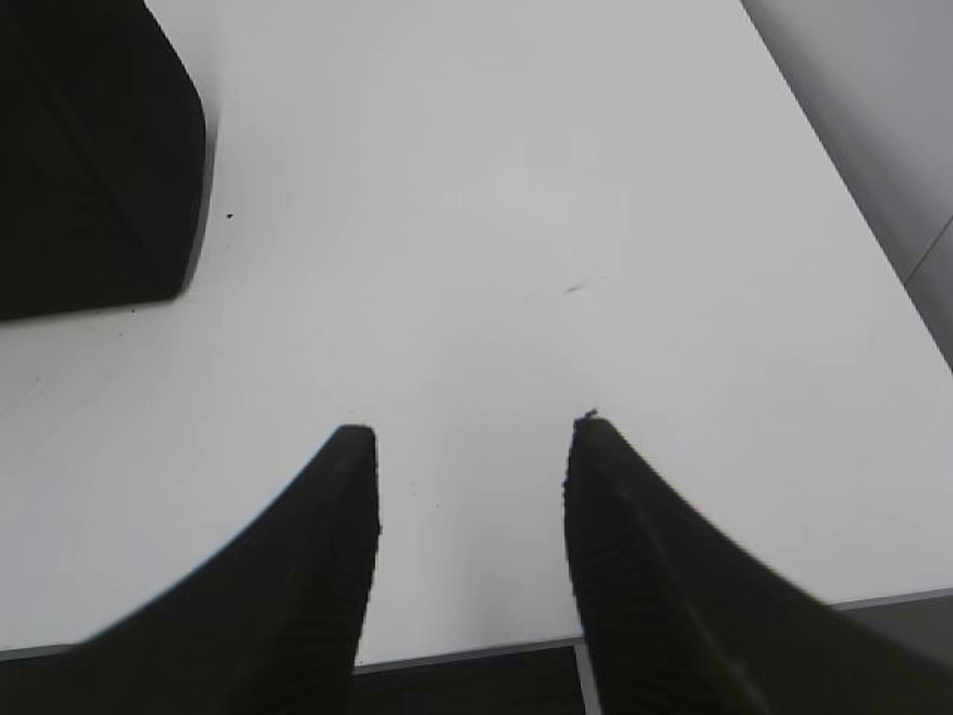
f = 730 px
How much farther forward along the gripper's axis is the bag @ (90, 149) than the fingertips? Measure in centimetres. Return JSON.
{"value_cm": 19.5}
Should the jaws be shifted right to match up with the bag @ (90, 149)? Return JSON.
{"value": false}
